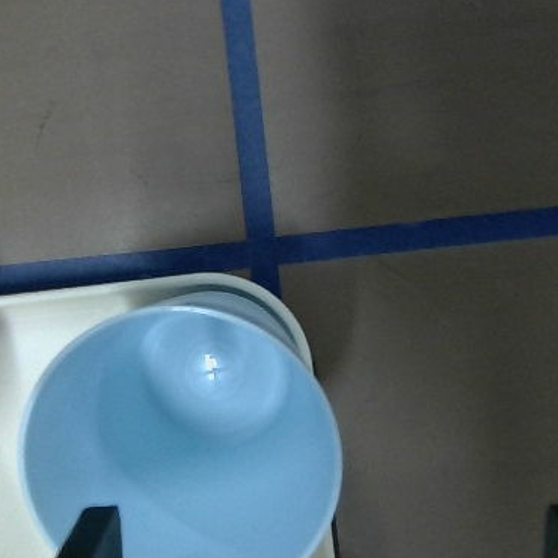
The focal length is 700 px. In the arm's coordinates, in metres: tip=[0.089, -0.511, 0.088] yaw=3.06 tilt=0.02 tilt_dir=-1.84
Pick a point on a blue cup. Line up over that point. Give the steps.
Blue cup: pixel (183, 416)
Spot straight below the gripper: (336, 497)
Error right in the picture ≈ -0.049 m
Error up in the picture ≈ -0.003 m
Picture right, in the arm's axes = (cos(yaw), sin(yaw)) = (cos(3.06), sin(3.06)) = (-0.997, 0.082)
Picture up, in the arm's axes = (-sin(yaw), cos(yaw)) = (-0.082, -0.997)
Move = error right × picture right + error up × picture up = -0.049 × (-0.997, 0.082) + (-0.003) × (-0.082, -0.997) = (0.049, -0.001) m
Goal = tip + move = (0.089, -0.511) + (0.049, -0.001) = (0.138, -0.512) m
Length of the move = √(0.049² + (-0.001)²) = 0.049 m
Lined up already (within 0.02 m)? 0.049 ≥ 0.02, so no
